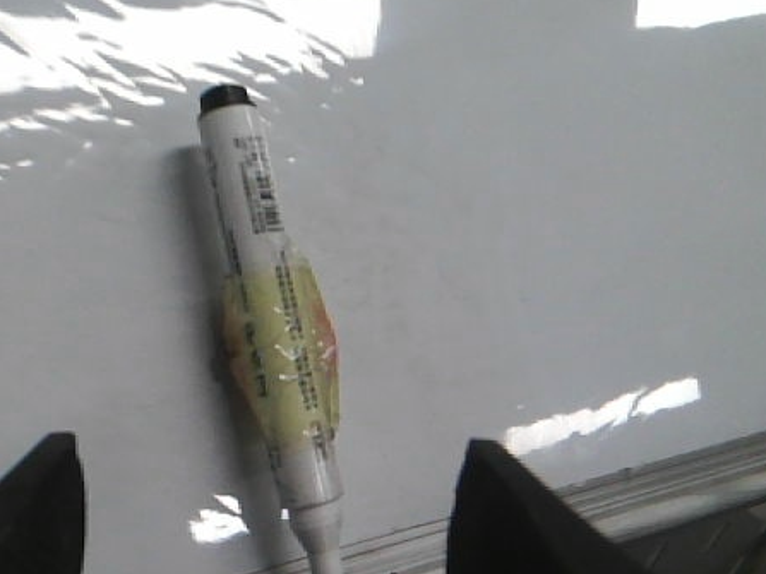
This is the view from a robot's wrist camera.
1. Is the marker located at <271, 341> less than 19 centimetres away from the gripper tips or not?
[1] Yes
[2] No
1
